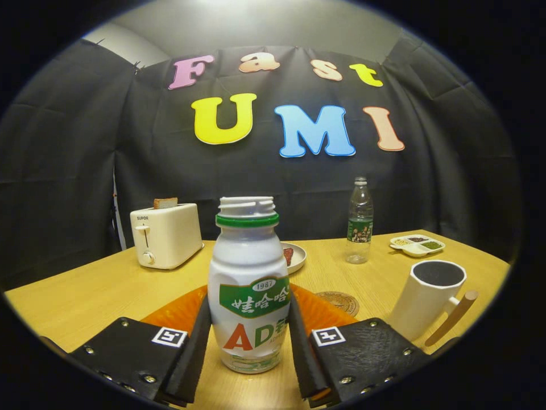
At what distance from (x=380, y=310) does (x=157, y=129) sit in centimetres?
112.5

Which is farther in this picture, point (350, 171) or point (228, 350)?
point (350, 171)

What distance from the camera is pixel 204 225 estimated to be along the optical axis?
0.783 meters

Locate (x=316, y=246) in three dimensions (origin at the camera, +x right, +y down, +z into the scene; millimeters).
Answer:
(147, 158, 597)

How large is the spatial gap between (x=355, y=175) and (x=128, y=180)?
109.2 cm

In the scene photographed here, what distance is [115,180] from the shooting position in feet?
2.353

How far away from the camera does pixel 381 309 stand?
0.676 ft

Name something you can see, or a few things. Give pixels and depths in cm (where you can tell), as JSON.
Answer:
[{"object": "bottle", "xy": [248, 285], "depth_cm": 9.2}, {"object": "coaster", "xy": [339, 302], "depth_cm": 24.1}, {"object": "cup", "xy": [427, 299]}, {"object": "table", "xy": [77, 296]}]

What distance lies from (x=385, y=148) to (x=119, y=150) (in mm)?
1370

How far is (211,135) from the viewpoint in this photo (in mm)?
777

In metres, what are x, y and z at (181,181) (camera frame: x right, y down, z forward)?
(-0.412, -0.127, 0.767)

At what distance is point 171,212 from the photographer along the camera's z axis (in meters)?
0.392

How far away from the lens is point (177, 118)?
0.763 m

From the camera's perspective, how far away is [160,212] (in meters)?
0.367

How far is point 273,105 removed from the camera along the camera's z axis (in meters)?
0.784

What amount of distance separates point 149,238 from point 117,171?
696mm

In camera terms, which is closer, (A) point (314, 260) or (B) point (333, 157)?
(A) point (314, 260)
